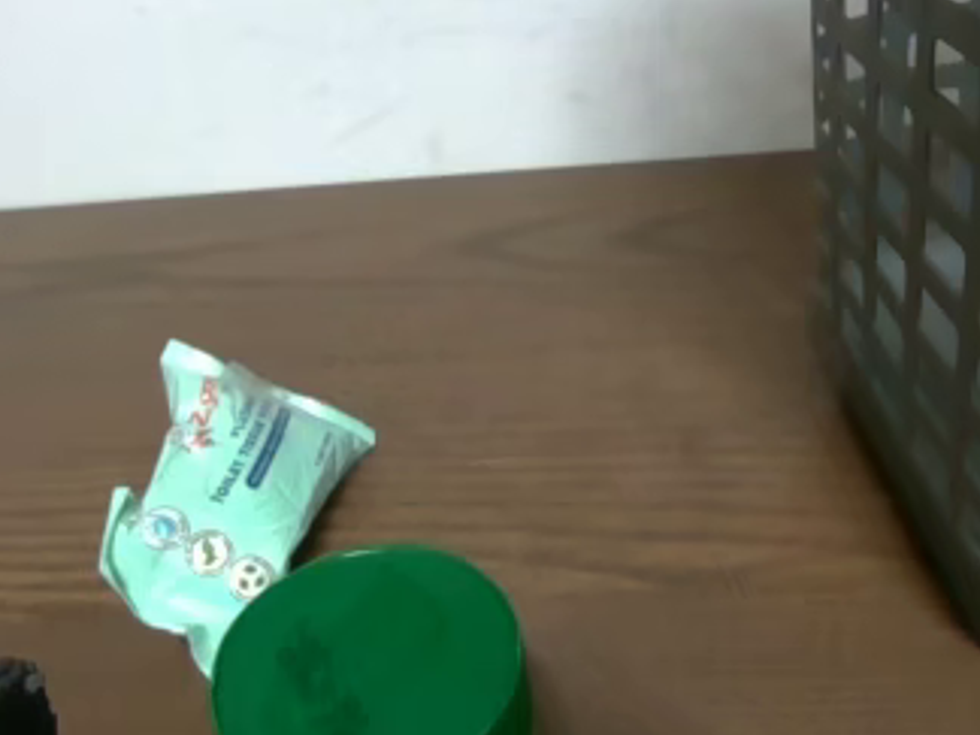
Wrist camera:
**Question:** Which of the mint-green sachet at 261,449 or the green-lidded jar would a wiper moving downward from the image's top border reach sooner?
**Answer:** the mint-green sachet

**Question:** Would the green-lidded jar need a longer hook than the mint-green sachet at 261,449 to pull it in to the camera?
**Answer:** no

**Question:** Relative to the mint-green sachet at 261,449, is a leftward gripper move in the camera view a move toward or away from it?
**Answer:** toward

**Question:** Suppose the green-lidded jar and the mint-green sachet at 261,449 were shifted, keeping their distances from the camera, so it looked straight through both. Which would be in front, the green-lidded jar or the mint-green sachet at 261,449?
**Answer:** the green-lidded jar

